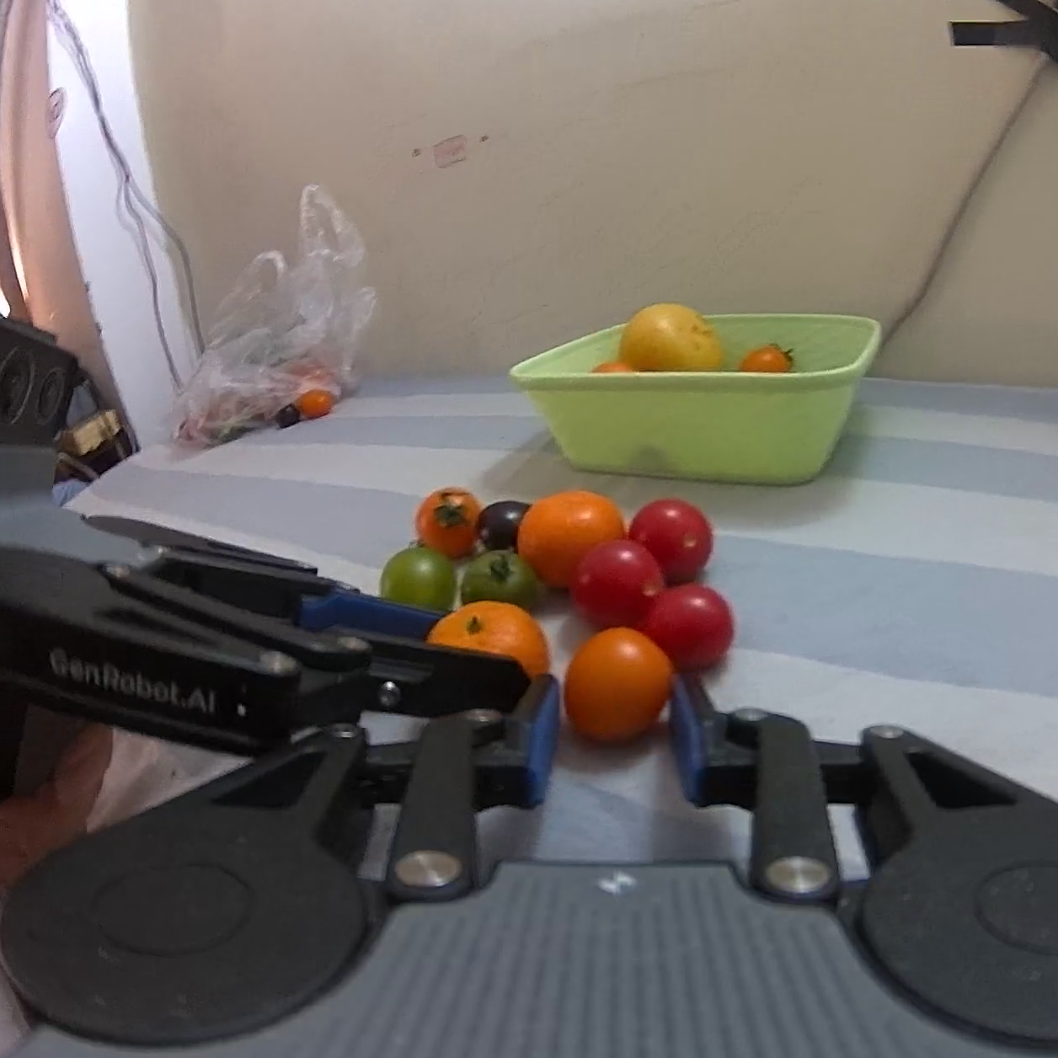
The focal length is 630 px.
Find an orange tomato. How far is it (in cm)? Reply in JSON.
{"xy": [618, 678], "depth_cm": 14.1}
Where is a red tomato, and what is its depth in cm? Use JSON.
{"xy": [614, 587], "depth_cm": 19.0}
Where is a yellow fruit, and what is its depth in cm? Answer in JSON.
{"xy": [665, 336], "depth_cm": 35.5}
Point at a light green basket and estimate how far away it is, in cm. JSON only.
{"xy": [731, 427], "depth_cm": 25.9}
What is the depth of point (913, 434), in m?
0.308
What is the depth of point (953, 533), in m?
0.218
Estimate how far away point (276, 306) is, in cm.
54.1
